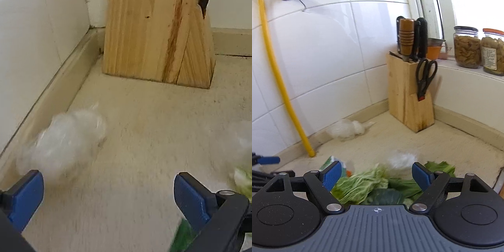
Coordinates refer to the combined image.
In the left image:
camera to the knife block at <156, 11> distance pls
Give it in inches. 13.0 in
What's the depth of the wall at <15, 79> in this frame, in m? 0.277 m
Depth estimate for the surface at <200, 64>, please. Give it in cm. 35.9 cm
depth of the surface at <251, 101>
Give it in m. 0.347 m
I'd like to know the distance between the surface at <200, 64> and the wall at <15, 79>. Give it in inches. 8.9 in
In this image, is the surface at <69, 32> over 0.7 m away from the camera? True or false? false
